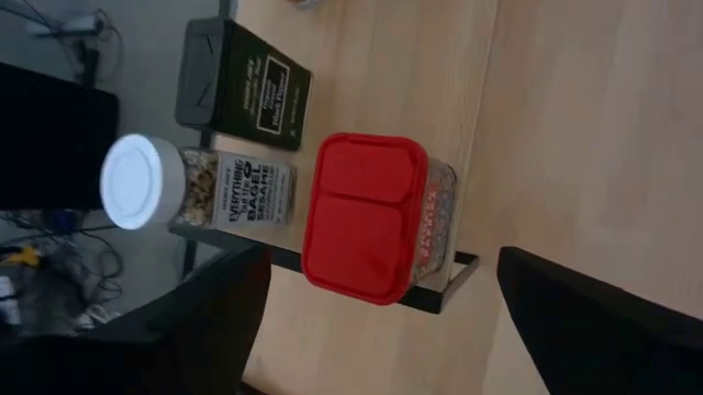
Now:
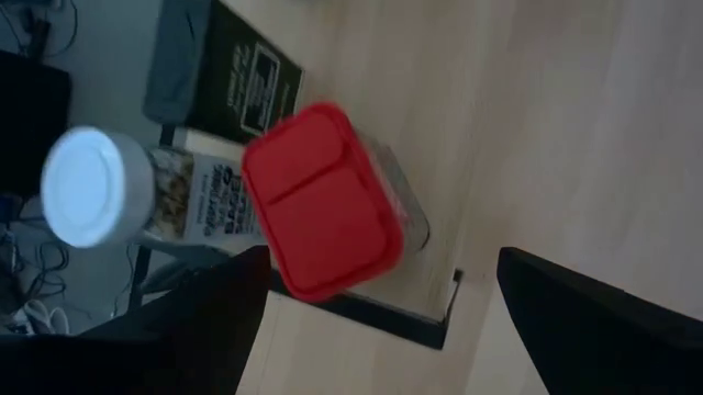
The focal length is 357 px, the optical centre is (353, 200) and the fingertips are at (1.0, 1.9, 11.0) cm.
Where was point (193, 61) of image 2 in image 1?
[213, 74]
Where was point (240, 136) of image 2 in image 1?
[257, 135]
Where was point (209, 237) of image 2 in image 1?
[234, 222]
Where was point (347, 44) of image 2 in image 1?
[349, 46]
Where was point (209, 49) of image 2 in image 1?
[225, 63]
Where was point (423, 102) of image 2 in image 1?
[420, 93]
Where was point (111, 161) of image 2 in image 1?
[151, 160]
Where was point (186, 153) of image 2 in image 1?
[211, 151]
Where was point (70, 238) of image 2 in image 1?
[122, 223]
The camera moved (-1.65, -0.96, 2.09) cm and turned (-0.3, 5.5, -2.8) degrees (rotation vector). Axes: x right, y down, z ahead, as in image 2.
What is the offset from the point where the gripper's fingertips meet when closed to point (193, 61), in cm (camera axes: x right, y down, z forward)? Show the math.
Match in image 1: (213, 74)
Lens distortion: small
Without the rotation = (213, 74) rotated by (0.3, -5.5, 2.8) degrees = (178, 59)
Shift in x = 178 - 193 = -15 px
Pixels from centre = 178 - 353 = -175 px
Depth = (focal length * move right - pixels from centre * move ahead) / shift = (357 * (-1.65) - (-175) * 2.09) / (-15) = (-589.05 - (-365.75)) / (-15) = -223.3 / (-15) = 14.9 cm
Right of the camera = (x - centre x) * depth / focal length = (193 - 353) * 14.9 / 357 = -6.7 cm
Down from the camera = (y - centre y) * depth / focal length = (61 - 200) * 14.9 / 357 = -5.8 cm
Offset = (right, down, depth) - fingertips = (-6.7, -5.8, 14.9) - (1.0, 1.9, 11.0) = (-7.7, -7.7, 3.9) cm
Would the fingertips close on that exact spot? no
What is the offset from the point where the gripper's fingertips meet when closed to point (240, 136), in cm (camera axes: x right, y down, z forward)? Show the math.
Match in image 1: (257, 135)
Lens distortion: small
Without the rotation = (257, 135) rotated by (0.3, -5.5, 2.8) degrees = (223, 125)
Shift in x = 223 - 240 = -17 px
Pixels from centre = 223 - 353 = -130 px
Depth = (focal length * move right - pixels from centre * move ahead) / shift = (357 * (-1.65) - (-130) * 2.09) / (-17) = (-589.05 - (-271.7)) / (-17) = -317.35 / (-17) = 18.7 cm
Right of the camera = (x - centre x) * depth / focal length = (240 - 353) * 18.7 / 357 = -5.9 cm
Down from the camera = (y - centre y) * depth / focal length = (136 - 200) * 18.7 / 357 = -3.4 cm
Offset = (right, down, depth) - fingertips = (-5.9, -3.4, 18.7) - (1.0, 1.9, 11.0) = (-6.9, -5.3, 7.7) cm
Would the fingertips close on that exact spot? no
